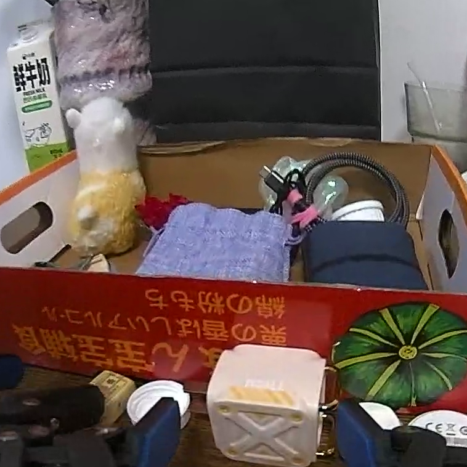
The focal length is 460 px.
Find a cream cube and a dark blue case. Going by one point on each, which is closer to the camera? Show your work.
Cream cube: pixel (264, 410), depth: about 16.5 cm
Dark blue case: pixel (360, 252), depth: about 24.9 cm
Compare the depths: 16.5 < 24.9
Closer: cream cube
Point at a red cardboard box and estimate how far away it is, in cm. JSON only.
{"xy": [135, 323], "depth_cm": 19.9}
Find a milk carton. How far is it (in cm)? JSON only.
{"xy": [36, 101], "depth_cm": 53.0}
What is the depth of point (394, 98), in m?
0.514
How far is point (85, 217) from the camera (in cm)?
30.8
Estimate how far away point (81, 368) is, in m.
0.231
